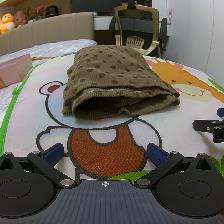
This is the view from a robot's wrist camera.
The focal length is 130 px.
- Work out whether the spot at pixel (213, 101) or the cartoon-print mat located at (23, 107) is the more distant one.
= spot at pixel (213, 101)
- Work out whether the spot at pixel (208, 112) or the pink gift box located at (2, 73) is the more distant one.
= pink gift box located at (2, 73)
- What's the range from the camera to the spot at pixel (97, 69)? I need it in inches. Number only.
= 8.6
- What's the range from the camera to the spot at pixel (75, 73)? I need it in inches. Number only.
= 8.4
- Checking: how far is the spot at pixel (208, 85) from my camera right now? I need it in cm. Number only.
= 33.2
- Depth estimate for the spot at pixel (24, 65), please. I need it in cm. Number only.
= 38.0
